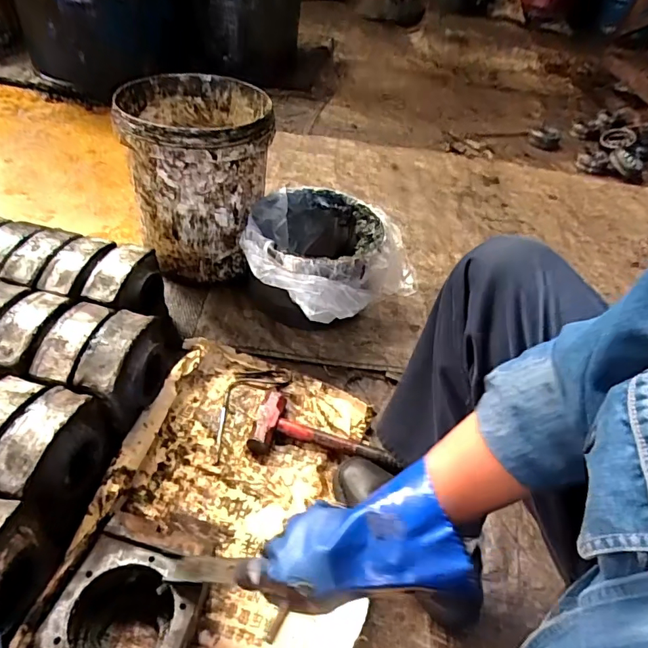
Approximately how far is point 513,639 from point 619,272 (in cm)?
89.7

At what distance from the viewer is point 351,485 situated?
72.6cm

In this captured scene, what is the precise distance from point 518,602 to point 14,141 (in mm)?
1564

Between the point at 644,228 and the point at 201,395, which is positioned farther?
the point at 644,228

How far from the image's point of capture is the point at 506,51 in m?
1.804

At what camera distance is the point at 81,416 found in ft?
2.035

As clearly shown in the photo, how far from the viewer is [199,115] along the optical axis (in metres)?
1.025

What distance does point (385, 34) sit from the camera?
1.813 m

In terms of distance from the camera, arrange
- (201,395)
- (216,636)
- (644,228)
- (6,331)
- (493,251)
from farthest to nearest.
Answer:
(644,228) > (201,395) > (6,331) > (216,636) > (493,251)

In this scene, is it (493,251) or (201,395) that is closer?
(493,251)

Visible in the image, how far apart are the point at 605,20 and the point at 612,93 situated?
0.358m

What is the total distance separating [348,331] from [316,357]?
10.3 centimetres

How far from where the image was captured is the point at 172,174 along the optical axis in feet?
2.775

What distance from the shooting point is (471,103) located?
1.664m

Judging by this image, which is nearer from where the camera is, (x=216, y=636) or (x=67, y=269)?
(x=216, y=636)

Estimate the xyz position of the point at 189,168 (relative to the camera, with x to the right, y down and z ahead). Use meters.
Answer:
(-0.239, -0.274, 0.838)

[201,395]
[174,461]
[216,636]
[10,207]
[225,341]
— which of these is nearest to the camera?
[216,636]

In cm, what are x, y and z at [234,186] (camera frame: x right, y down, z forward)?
(-17.1, -25.8, 89.7)

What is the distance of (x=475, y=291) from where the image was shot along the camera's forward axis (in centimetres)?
49.2

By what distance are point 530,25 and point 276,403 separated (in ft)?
5.837

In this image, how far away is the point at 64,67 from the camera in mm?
1576

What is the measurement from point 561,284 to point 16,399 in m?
0.665

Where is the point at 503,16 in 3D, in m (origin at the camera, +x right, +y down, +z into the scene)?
(0.666, -1.144, 1.833)
